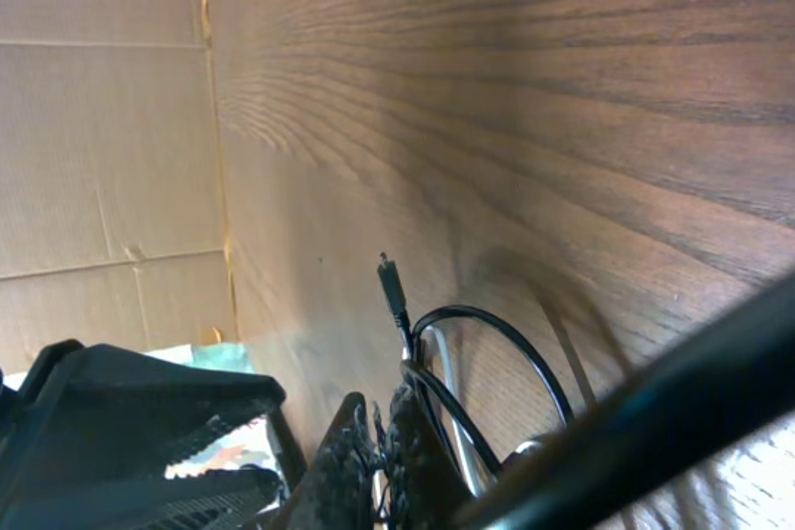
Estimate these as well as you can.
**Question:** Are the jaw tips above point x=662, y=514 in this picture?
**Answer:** yes

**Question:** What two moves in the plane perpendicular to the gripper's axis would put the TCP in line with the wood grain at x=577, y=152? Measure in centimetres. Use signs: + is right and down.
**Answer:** 6, -4

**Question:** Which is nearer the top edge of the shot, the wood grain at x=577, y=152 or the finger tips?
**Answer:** the wood grain at x=577, y=152

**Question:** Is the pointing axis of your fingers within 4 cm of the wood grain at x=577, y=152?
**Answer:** no

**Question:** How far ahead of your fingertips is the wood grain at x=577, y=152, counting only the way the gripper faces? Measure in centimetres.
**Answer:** 8

